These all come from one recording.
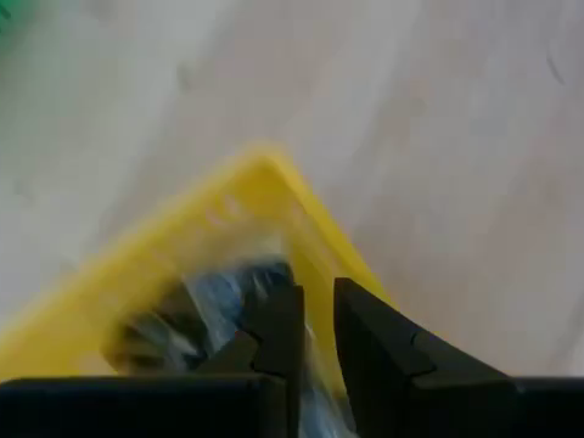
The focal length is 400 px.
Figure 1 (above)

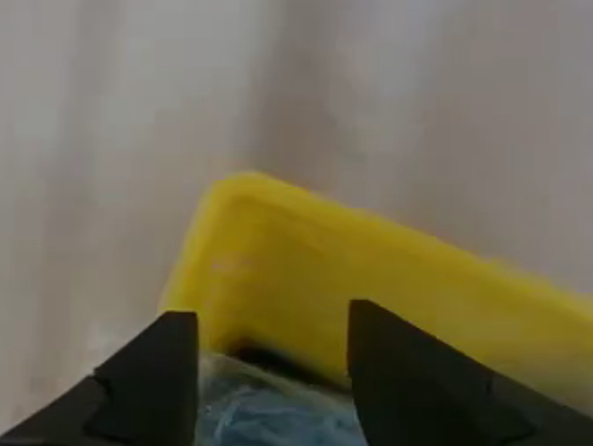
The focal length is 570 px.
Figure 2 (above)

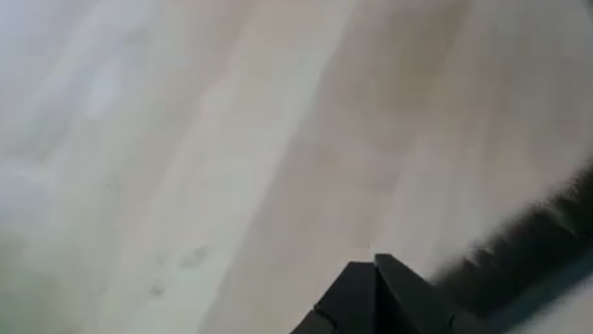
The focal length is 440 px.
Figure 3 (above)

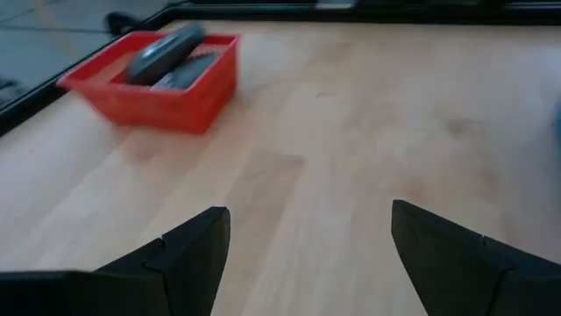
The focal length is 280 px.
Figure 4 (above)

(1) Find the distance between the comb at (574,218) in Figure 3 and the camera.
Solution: 13.2 cm
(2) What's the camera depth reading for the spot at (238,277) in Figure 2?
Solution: 15.2 cm
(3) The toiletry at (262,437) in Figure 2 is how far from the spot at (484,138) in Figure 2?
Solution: 10.8 cm
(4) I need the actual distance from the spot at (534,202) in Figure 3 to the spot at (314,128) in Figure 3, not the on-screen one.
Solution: 8.9 cm
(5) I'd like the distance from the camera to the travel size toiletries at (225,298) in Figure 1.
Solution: 15.4 cm
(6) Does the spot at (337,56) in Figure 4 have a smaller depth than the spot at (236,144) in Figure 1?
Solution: No
